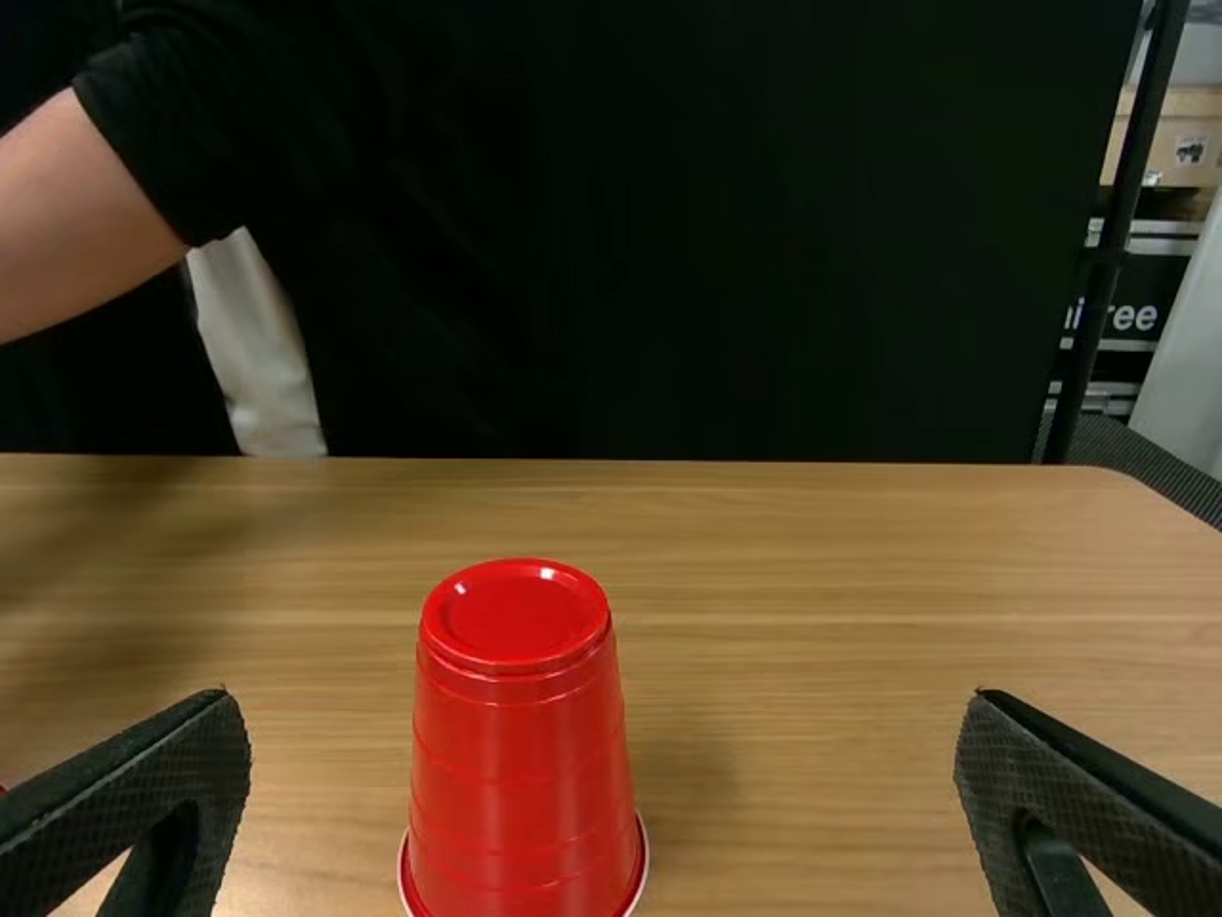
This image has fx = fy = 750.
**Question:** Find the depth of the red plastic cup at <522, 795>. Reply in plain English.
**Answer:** The camera is 9.1 inches from the red plastic cup at <522, 795>.

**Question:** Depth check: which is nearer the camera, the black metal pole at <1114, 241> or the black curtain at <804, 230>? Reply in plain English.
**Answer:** the black curtain

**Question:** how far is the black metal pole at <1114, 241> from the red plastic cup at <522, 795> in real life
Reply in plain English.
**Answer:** Roughly 40.7 inches.

